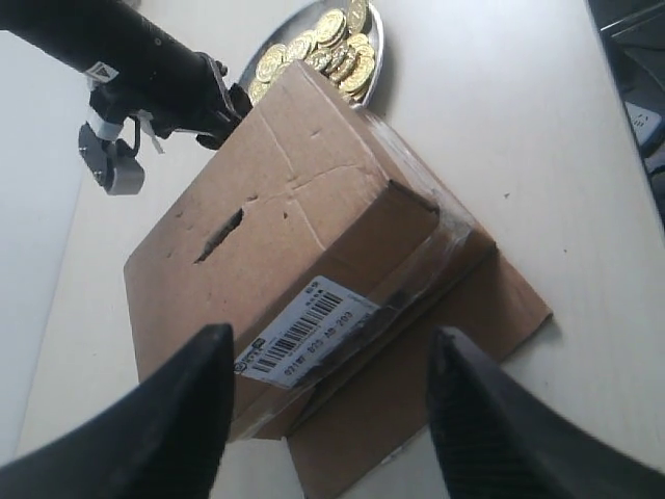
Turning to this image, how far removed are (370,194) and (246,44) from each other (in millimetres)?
428

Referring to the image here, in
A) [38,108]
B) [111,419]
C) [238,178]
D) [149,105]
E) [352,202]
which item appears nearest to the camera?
[111,419]

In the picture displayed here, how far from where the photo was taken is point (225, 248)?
294 millimetres

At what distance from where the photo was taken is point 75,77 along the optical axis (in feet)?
2.75

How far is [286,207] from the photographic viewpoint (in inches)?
10.70

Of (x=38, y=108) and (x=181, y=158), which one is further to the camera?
(x=38, y=108)

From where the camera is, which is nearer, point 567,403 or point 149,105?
point 567,403

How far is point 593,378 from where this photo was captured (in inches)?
9.62

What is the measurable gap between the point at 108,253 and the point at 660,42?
1198 mm

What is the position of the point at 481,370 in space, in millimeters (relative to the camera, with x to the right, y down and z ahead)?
(28, 27, 95)

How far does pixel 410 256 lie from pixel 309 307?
5.8 cm

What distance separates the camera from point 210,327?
0.359ft

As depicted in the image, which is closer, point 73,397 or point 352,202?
point 352,202

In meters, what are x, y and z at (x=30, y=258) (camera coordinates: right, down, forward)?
(-0.406, 0.043, 0.699)

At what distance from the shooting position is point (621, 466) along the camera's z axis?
0.07 metres

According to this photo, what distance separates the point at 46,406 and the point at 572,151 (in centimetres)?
61.9

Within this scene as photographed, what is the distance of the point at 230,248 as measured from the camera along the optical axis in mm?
291

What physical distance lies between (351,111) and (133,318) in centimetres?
19.2

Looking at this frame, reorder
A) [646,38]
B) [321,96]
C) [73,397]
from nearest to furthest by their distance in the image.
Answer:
[321,96]
[73,397]
[646,38]

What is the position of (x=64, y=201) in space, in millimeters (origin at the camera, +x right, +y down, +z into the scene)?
(-392, -37, 763)

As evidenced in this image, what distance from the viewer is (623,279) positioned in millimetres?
251

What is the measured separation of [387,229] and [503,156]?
0.391 feet

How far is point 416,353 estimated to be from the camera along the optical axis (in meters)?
0.31
